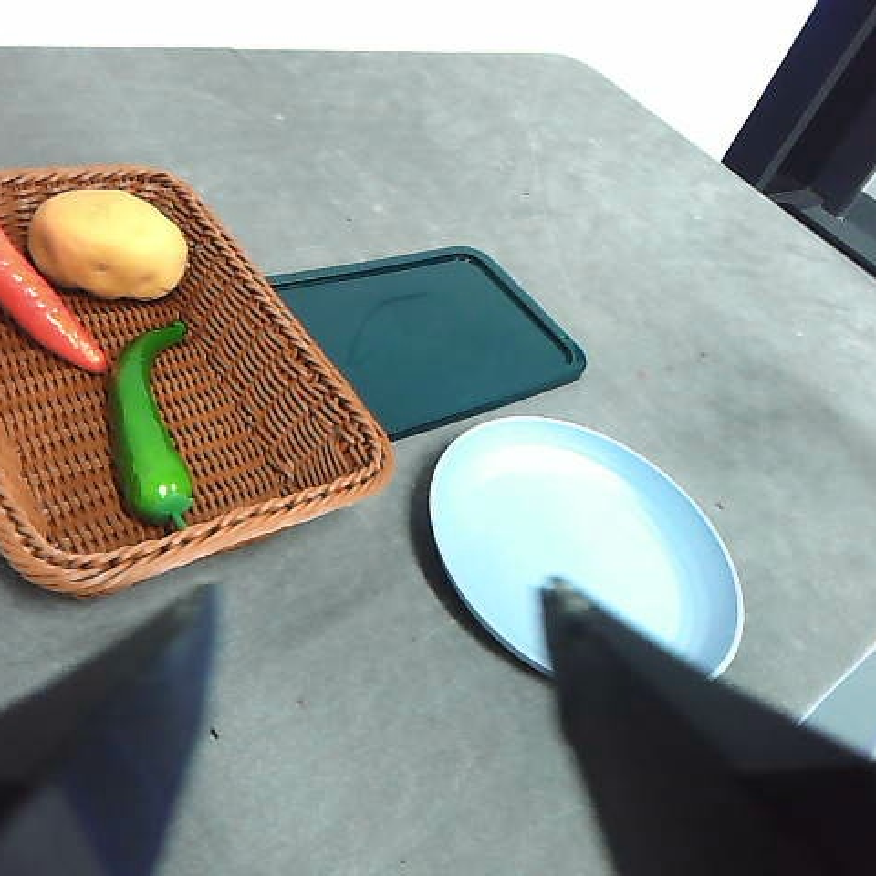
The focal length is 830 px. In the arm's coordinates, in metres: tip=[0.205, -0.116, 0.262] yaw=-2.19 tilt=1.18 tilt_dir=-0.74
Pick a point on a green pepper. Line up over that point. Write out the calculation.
Green pepper: pixel (156, 482)
Spot straight below the gripper: below the image
Gap right in the image ≈ -0.057 m
Gap up in the image ≈ 0.197 m
Image right, in the arm's axes = (cos(yaw), sin(yaw)) = (cos(-2.19), sin(-2.19)) = (-0.580, -0.814)
Image up, in the arm's axes = (-sin(yaw), cos(yaw)) = (0.814, -0.580)
Move = gap right × image right + gap up × image up = -0.057 × (-0.580, -0.814) + 0.197 × (0.814, -0.580) = (0.193, -0.068) m
Target = tip + move = (0.205, -0.116) + (0.193, -0.068) = (0.398, -0.184) m
Distance to move = √(0.193² + (-0.068)²) = 0.205 m
Lined up already (within 0.02 m)? 0.205 ≥ 0.02, so no
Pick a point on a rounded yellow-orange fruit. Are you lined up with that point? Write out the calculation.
Rounded yellow-orange fruit: pixel (103, 241)
Spot straight below the gripper: below the image
Gap right in the image ≈ -0.118 m
Gap up in the image ≈ 0.351 m
Image right, in the arm's axes = (cos(yaw), sin(yaw)) = (cos(-2.19), sin(-2.19)) = (-0.580, -0.814)
Image up, in the arm's axes = (-sin(yaw), cos(yaw)) = (0.814, -0.580)
Move = gap right × image right + gap up × image up = -0.118 × (-0.580, -0.814) + 0.351 × (0.814, -0.580) = (0.354, -0.108) m
Target = tip + move = (0.205, -0.116) + (0.354, -0.108) = (0.559, -0.224) m
Distance to move = √(0.354² + (-0.108)²) = 0.370 m
Lined up (within 0.02 m)? 0.370 ≥ 0.02, so no
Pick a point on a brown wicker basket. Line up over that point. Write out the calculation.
Brown wicker basket: pixel (281, 446)
Spot straight below the gripper: below the image
Gap right in the image ≈ 0.005 m
Gap up in the image ≈ 0.262 m
Image right, in the arm's axes = (cos(yaw), sin(yaw)) = (cos(-2.19), sin(-2.19)) = (-0.580, -0.814)
Image up, in the arm's axes = (-sin(yaw), cos(yaw)) = (0.814, -0.580)
Move = gap right × image right + gap up × image up = 0.005 × (-0.580, -0.814) + 0.262 × (0.814, -0.580) = (0.210, -0.156) m
Target = tip + move = (0.205, -0.116) + (0.210, -0.156) = (0.415, -0.272) m
Distance to move = √(0.210² + (-0.156)²) = 0.262 m
Lined up already (within 0.02 m)? 0.262 ≥ 0.02, so no
